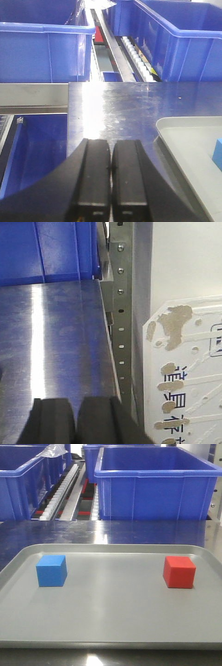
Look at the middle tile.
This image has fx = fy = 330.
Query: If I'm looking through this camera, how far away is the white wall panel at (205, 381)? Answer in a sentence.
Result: The estimated depth of the white wall panel at (205, 381) from the camera is 0.986 meters.
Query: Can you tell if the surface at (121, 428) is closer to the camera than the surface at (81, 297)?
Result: yes
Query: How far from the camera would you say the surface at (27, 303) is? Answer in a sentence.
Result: The surface at (27, 303) has a depth from the camera of 0.525 meters.
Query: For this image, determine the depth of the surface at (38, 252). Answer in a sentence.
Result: The camera sees the surface at (38, 252) at a depth of 0.571 meters.
